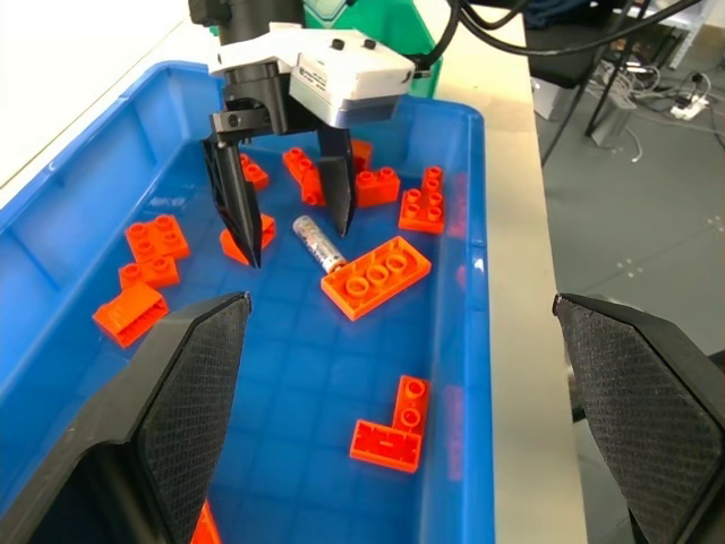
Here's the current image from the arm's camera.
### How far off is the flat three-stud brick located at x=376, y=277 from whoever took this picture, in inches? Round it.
That's 10 in.

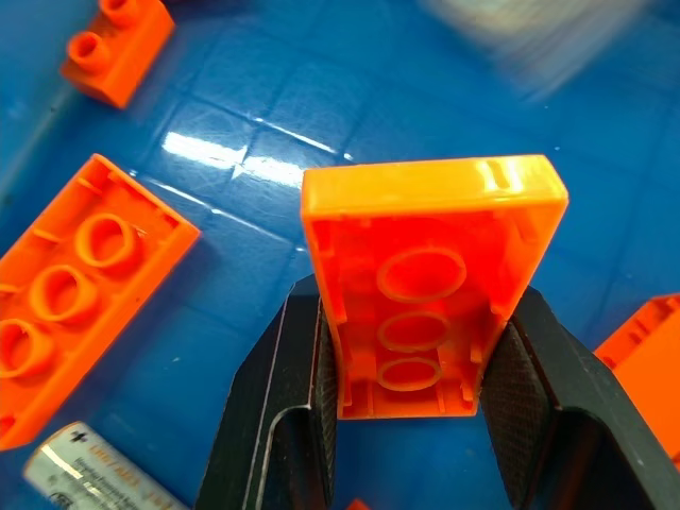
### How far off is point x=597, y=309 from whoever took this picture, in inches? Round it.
That's 4 in.

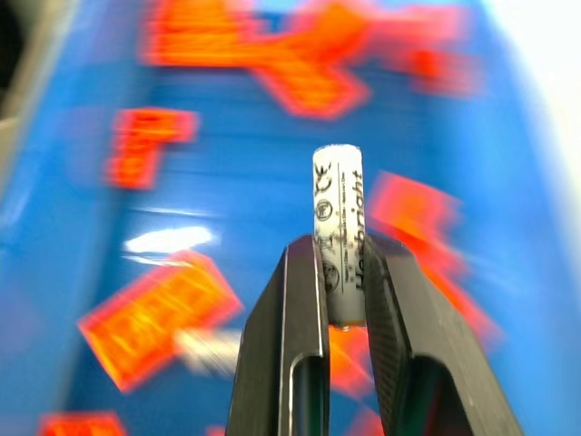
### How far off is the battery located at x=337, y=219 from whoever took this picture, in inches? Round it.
That's 4 in.

